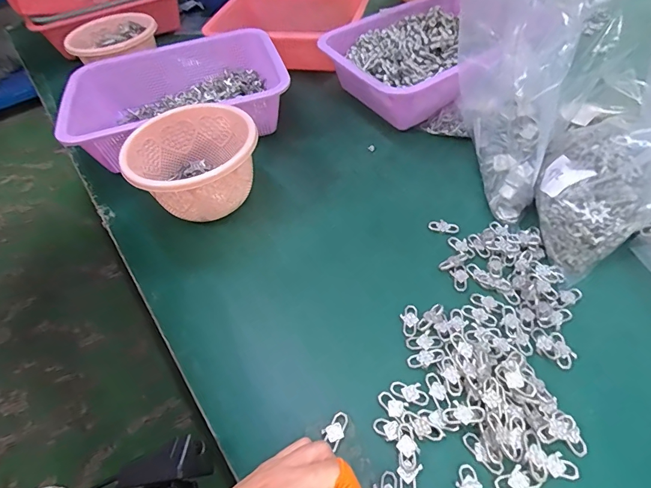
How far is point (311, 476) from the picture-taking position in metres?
0.26

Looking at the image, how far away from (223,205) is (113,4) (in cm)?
53.9

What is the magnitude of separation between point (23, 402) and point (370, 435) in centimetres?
122.3

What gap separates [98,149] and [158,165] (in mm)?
77

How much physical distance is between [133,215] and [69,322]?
979 mm

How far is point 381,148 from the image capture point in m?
0.54

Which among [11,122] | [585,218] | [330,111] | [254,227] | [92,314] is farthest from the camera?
[11,122]

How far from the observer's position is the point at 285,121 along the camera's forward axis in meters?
0.58

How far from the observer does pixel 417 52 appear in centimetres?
54.2

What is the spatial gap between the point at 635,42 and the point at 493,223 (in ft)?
0.81

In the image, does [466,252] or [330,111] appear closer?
[466,252]

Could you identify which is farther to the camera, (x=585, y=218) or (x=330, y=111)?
(x=330, y=111)

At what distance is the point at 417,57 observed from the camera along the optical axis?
1.774ft

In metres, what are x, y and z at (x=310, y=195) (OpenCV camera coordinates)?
(-0.019, -0.061, 0.490)

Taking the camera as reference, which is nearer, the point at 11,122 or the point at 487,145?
the point at 487,145

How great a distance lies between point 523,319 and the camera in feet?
1.15

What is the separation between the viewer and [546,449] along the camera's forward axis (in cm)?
28.3

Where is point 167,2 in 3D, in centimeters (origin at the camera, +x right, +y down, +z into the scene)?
(-31.4, -48.0, 77.4)

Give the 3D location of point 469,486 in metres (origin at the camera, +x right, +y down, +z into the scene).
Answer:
(0.101, 0.169, 0.273)

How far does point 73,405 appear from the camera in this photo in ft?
3.51

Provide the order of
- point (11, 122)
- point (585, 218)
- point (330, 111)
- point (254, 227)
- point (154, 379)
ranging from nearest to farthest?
1. point (585, 218)
2. point (254, 227)
3. point (330, 111)
4. point (154, 379)
5. point (11, 122)

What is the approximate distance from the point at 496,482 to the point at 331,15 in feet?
2.57

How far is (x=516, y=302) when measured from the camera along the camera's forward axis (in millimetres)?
364
